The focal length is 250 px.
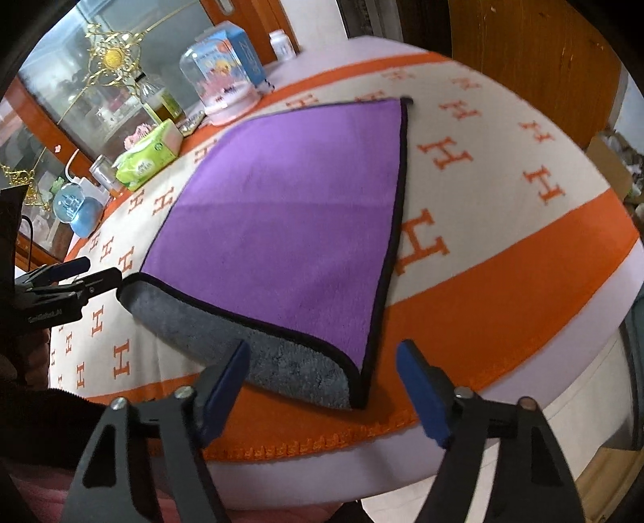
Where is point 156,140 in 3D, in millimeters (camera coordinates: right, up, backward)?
(-297, 244, -314)

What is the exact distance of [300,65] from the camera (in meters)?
0.425

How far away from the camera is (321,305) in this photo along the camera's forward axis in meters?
0.176

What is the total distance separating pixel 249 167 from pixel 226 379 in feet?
0.841

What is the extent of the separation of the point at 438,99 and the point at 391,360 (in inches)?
13.47

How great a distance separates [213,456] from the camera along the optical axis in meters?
0.150

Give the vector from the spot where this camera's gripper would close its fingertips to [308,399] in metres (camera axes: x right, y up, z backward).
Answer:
(-0.010, -0.041, -0.013)

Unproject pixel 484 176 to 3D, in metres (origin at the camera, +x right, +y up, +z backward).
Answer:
(0.156, 0.098, -0.187)

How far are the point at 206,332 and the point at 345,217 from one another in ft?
0.490

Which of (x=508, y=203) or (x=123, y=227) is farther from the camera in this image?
(x=123, y=227)

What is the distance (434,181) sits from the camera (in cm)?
19.8

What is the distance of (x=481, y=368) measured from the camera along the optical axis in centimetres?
13.1

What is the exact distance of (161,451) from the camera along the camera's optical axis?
0.156 meters

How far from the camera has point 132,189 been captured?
0.368m

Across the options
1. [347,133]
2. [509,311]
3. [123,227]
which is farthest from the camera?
[123,227]

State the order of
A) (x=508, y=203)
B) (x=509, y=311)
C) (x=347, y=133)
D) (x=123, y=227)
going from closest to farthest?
(x=509, y=311) → (x=508, y=203) → (x=347, y=133) → (x=123, y=227)

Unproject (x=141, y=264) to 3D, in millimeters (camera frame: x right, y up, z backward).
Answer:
(-245, 17, -267)

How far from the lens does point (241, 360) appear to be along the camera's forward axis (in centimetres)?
9.7

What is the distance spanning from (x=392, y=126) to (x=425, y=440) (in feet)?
0.976

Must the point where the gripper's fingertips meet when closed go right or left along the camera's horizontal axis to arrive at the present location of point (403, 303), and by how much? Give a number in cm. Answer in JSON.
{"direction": "right", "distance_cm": 5.5}

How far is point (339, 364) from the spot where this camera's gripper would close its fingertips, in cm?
2.2

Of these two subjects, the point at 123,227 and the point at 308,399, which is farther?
the point at 123,227

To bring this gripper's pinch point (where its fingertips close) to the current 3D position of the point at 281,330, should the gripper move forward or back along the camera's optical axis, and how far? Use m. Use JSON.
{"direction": "forward", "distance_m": 0.035}

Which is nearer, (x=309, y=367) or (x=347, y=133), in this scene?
(x=309, y=367)

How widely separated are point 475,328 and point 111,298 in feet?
1.437

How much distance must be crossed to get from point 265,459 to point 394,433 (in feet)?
0.316

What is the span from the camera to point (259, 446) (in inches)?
5.81
